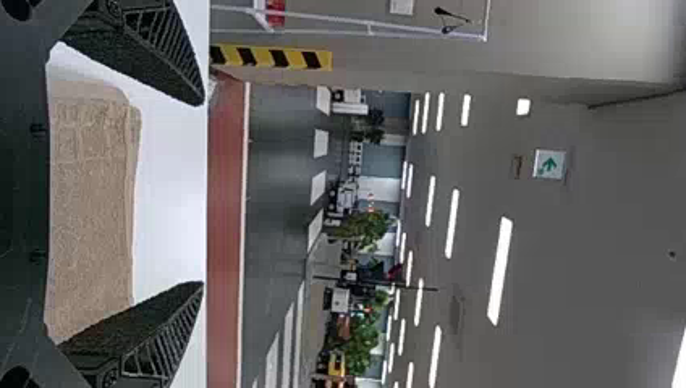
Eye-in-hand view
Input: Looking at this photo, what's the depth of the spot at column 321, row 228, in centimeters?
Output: About 876.7 centimeters.
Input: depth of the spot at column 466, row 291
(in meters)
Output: About 5.306 meters.
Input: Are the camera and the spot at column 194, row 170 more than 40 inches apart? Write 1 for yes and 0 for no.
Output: 0
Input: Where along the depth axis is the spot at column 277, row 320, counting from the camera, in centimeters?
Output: About 482.0 centimeters.
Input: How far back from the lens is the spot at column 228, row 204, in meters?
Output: About 2.871 meters.
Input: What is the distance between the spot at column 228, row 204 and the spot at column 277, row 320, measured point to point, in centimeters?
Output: About 257.0 centimeters.
